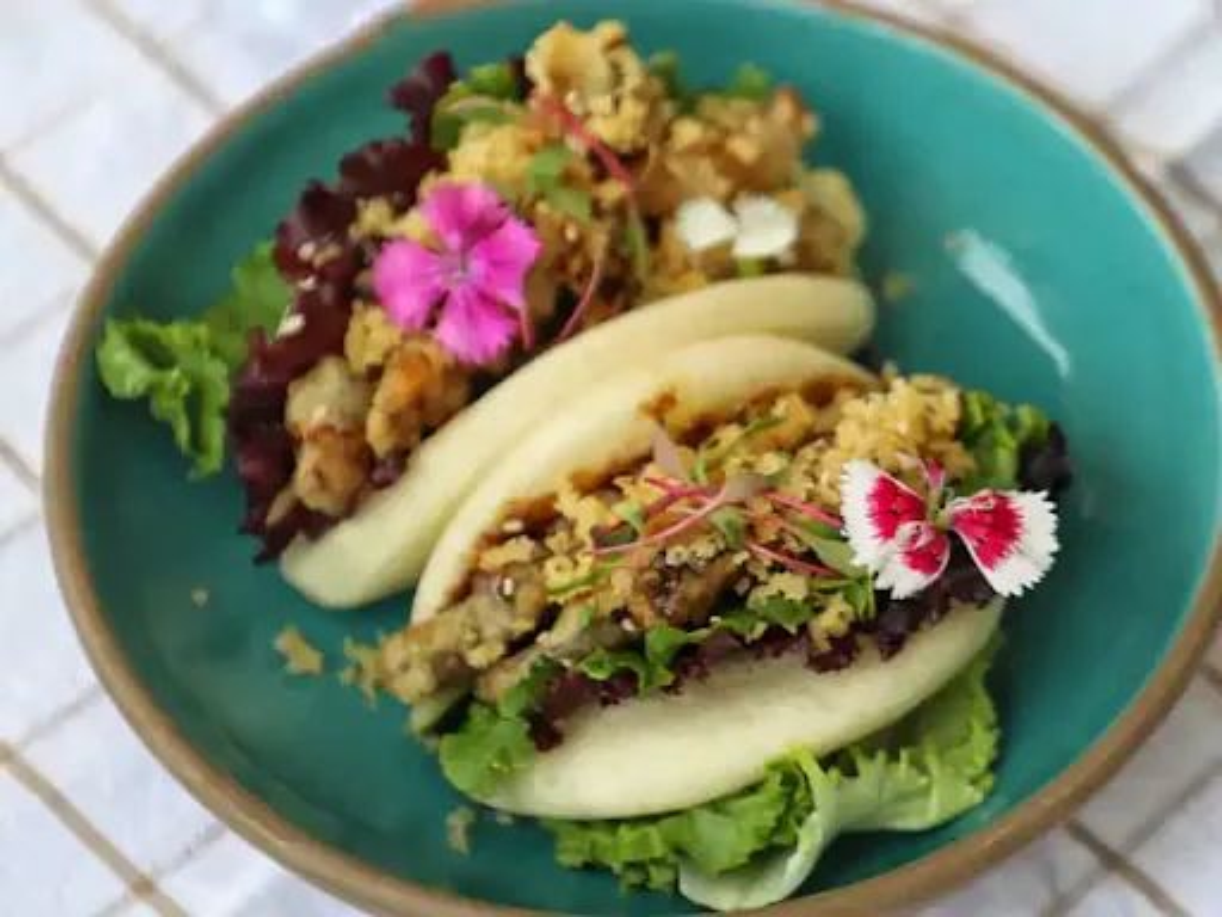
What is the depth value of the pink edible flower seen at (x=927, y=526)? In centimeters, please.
38.1 centimeters
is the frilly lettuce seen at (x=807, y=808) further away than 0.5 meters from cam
no
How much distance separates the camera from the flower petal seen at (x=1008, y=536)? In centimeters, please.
38.3 centimeters
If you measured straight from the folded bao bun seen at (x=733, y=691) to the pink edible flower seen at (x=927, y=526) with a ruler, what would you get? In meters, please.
0.042 meters
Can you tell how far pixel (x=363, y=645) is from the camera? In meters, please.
0.418 meters
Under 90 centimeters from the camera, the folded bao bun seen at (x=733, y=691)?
yes
